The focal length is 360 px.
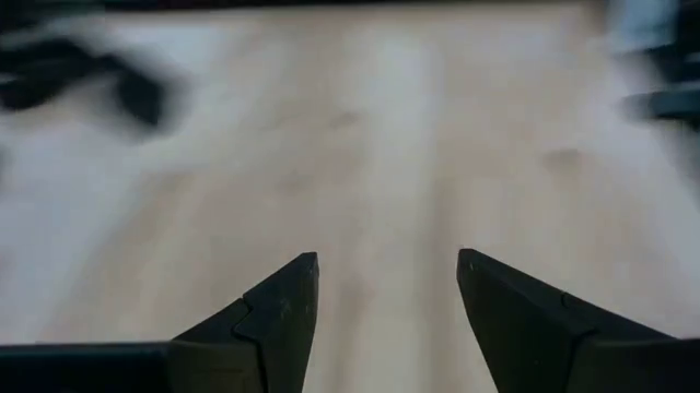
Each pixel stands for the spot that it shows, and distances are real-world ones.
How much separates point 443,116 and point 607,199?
0.132m

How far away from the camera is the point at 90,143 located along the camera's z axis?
0.334 m

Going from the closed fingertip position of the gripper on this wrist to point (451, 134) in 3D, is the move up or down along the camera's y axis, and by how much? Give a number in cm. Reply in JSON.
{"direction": "up", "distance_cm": 7.1}

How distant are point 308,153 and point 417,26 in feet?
0.692

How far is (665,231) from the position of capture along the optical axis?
0.211m

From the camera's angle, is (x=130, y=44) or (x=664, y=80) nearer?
(x=664, y=80)

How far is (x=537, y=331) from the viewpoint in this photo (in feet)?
0.218

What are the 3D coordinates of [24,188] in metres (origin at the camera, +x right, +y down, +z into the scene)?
(-0.287, -0.010, 0.307)

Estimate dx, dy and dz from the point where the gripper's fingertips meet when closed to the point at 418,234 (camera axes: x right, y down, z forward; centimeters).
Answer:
(3.3, 0.3, 12.2)

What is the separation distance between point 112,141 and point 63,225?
0.310 ft

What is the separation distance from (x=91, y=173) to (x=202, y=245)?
0.149 meters

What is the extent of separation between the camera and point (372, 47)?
1.222ft

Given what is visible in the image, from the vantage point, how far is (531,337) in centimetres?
6.9

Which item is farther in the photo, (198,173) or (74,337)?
(198,173)

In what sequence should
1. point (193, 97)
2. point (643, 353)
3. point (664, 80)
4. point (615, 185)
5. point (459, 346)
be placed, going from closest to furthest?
point (643, 353)
point (459, 346)
point (615, 185)
point (664, 80)
point (193, 97)

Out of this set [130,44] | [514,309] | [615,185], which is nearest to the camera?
[514,309]

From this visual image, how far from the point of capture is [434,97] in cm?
31.1

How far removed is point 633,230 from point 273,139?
0.873 ft

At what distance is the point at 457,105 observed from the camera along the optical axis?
0.302 meters

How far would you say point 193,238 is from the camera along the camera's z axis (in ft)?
0.825

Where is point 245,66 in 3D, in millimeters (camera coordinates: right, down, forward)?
(-116, -146, 382)

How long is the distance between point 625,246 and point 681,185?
0.068 m

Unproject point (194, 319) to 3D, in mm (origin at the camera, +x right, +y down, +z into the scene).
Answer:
(-97, 73, 215)

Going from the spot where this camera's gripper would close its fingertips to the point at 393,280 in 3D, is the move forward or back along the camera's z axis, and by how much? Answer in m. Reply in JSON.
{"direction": "forward", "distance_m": 0.105}

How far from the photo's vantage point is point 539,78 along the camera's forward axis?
1.017 feet

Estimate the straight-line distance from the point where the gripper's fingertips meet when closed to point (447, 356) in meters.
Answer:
0.106

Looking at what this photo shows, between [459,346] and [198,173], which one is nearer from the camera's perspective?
[459,346]
